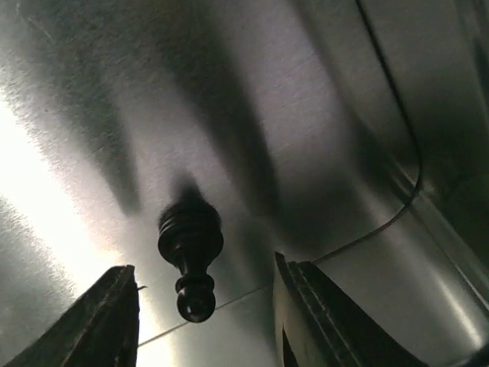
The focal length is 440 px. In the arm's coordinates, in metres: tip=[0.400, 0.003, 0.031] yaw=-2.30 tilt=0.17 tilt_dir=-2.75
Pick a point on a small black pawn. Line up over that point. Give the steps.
Small black pawn: at (191, 236)
Spot straight below the gripper: (215, 288)
Offset right in the image ≈ -0.004 m
Offset up in the image ≈ 0.004 m
Image right, in the arm's axes = (cos(yaw), sin(yaw)) = (cos(-2.30), sin(-2.30)) = (-0.666, -0.746)
Image up, in the arm's axes = (-sin(yaw), cos(yaw)) = (0.746, -0.666)
Move = offset right × image right + offset up × image up = -0.004 × (-0.666, -0.746) + 0.004 × (0.746, -0.666) = (0.006, 0.000) m
New position = tip + move = (0.400, 0.003) + (0.006, 0.000) = (0.406, 0.003) m
Distance to move = √(0.006² + 0.000²) = 0.006 m
Lined up to begin with (within 0.02 m)? 0.006 < 0.02, so yes
